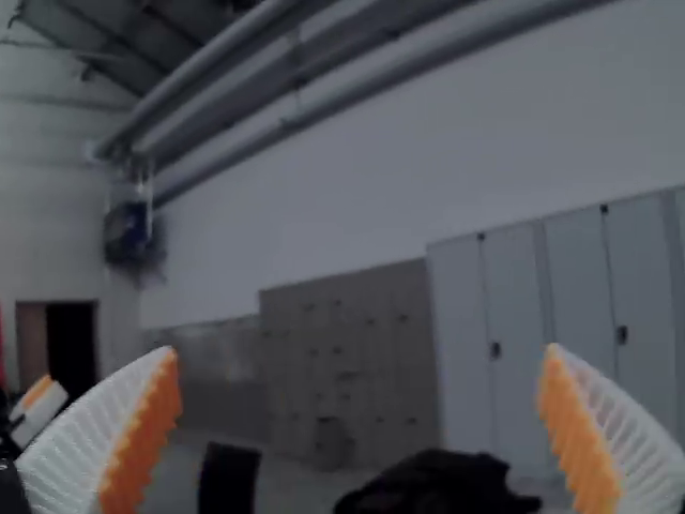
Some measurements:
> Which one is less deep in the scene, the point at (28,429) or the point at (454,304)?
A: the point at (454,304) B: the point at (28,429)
B: the point at (28,429)
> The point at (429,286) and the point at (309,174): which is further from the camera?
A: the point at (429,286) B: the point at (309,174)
B: the point at (309,174)
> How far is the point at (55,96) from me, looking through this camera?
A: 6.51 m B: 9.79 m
A: 6.51 m
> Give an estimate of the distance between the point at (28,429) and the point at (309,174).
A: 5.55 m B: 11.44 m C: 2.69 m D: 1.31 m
A: 5.55 m
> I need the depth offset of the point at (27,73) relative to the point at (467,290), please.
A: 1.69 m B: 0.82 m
A: 1.69 m
